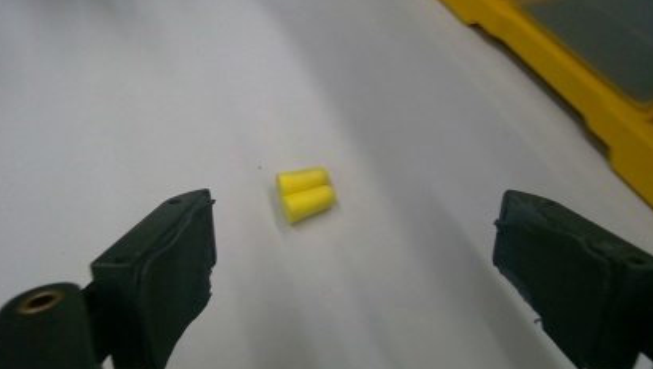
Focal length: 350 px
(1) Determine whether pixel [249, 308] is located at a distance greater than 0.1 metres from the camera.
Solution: yep
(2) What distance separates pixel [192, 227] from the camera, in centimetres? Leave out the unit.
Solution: 8.1
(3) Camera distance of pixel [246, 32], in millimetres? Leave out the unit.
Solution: 228
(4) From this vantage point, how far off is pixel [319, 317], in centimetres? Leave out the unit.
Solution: 13.5
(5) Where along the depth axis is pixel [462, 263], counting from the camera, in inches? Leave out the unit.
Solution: 6.0
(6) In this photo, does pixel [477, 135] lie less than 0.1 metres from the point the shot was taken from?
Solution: nope
